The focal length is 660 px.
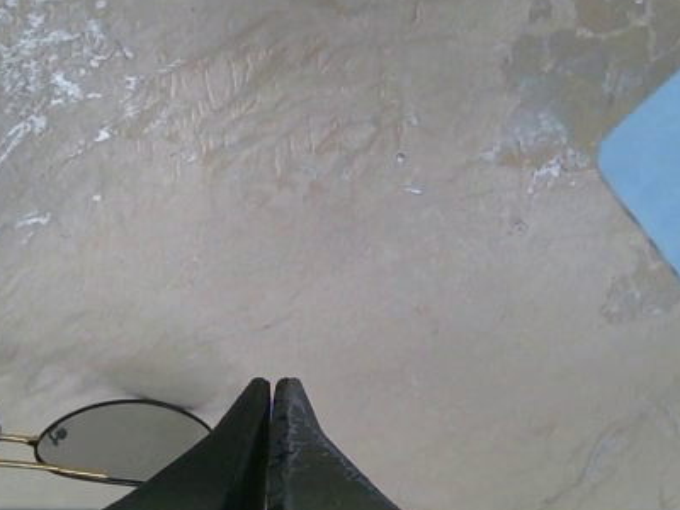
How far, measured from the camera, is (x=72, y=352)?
243 millimetres

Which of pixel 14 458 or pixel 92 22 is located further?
pixel 14 458

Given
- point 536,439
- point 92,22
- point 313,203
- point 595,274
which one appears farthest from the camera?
point 536,439

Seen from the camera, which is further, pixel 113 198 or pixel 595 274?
pixel 595 274

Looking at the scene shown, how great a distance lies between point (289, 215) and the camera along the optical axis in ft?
0.782

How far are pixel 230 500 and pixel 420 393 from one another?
20.1cm

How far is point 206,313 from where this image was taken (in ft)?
0.808

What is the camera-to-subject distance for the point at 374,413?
27.2 cm

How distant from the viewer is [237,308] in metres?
0.247

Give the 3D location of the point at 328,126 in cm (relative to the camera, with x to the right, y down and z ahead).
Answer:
(-0.4, -4.4, 23.0)

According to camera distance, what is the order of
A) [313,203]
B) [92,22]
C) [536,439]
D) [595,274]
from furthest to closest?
[536,439] > [595,274] > [313,203] > [92,22]

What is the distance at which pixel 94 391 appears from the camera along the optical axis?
0.250m

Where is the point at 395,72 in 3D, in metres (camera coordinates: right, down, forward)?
(0.018, -0.062, 0.227)

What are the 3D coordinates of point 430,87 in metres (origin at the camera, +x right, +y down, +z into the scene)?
(0.031, -0.057, 0.230)

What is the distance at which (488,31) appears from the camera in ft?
0.744

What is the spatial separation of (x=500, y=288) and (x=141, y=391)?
146 mm

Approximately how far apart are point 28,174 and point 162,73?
0.057 m

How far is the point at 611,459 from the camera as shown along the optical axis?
29.9 cm

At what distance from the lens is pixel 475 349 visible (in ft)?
0.882

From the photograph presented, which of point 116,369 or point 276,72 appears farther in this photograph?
point 116,369

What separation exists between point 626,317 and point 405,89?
0.133 m

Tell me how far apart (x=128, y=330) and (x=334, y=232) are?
8.5cm

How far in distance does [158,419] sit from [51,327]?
54 millimetres
